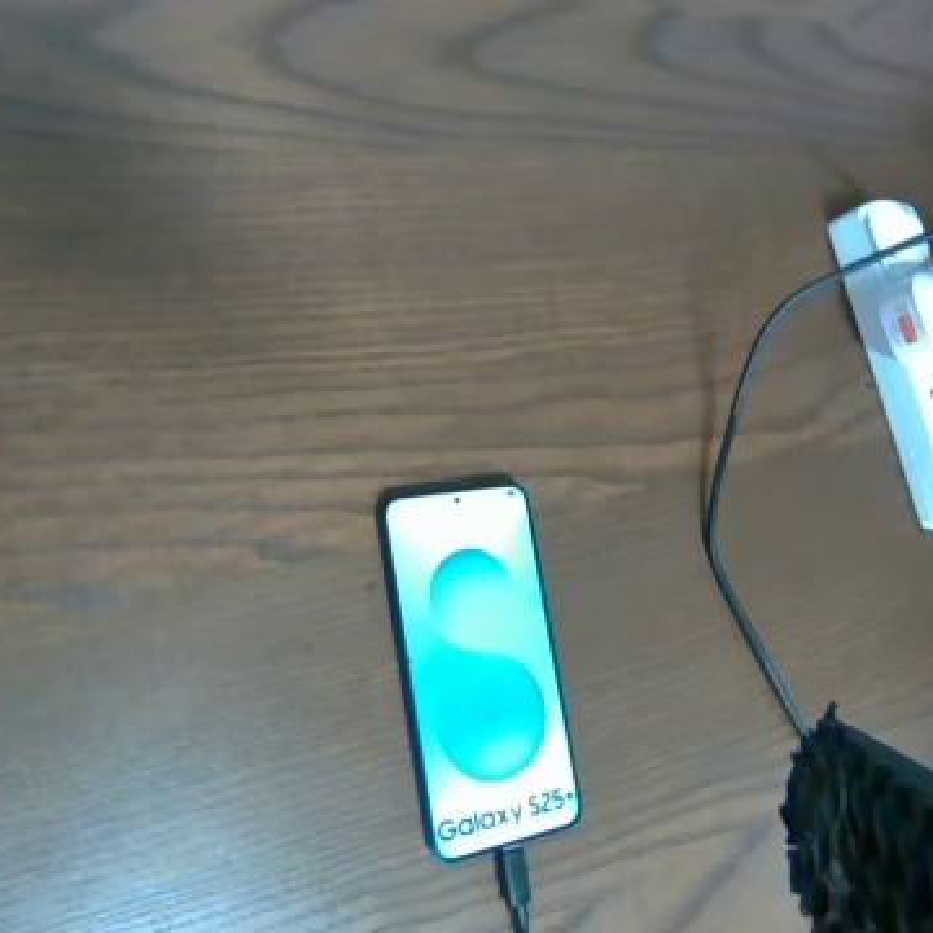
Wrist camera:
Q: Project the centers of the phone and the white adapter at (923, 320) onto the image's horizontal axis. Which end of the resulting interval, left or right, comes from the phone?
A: left
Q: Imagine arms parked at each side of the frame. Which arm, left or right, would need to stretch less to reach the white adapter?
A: right
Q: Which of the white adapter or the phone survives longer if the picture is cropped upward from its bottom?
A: the white adapter
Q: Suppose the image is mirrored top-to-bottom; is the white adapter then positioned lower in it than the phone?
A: yes
